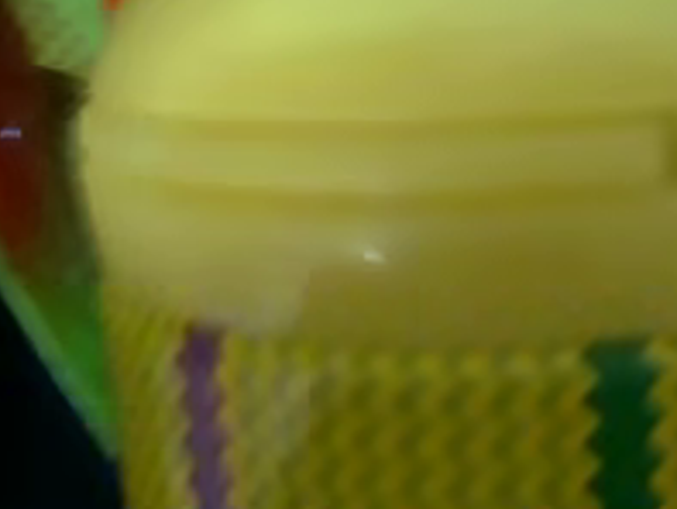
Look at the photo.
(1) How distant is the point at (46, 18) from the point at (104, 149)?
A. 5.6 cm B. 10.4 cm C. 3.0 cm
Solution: A
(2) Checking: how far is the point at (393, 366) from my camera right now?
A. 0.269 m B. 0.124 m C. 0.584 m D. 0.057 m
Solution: D
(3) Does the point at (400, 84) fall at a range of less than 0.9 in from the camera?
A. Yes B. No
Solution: B
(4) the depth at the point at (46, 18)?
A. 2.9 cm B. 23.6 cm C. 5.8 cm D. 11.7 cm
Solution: D
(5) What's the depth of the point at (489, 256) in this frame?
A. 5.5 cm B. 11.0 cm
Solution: A
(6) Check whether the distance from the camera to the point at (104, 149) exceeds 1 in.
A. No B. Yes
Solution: B
